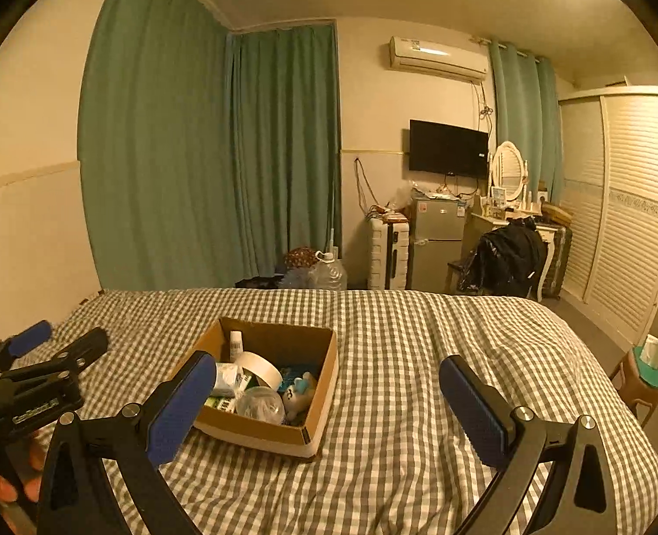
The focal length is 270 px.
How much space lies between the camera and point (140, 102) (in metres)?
0.863

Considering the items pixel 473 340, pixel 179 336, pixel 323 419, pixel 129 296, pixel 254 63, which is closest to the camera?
pixel 323 419

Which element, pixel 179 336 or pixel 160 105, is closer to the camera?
pixel 179 336

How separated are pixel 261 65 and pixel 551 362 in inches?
105.90

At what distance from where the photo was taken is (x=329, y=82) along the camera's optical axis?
1894mm

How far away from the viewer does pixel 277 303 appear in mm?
658

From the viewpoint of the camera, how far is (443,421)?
330 millimetres

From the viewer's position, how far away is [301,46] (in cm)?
177.4

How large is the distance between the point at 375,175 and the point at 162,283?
1761mm

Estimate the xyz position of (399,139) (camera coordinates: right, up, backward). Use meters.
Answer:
(0.586, 1.072, -2.003)

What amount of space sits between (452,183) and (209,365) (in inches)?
93.50

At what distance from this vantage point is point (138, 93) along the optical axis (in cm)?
82.5

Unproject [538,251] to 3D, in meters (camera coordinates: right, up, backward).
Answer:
(1.034, 0.089, -1.025)

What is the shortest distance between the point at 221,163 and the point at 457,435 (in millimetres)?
2212

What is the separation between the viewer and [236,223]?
7.372 ft

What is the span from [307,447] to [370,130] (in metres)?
2.234

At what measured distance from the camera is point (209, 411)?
28.0 centimetres

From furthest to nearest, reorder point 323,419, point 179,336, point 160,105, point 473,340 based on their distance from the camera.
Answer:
point 160,105 → point 179,336 → point 473,340 → point 323,419

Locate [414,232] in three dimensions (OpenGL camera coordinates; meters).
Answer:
(0.616, 0.254, -1.862)

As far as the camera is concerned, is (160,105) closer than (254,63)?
Yes

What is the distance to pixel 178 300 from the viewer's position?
700mm

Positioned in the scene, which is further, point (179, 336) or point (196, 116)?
point (196, 116)

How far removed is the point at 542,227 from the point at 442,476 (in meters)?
2.229
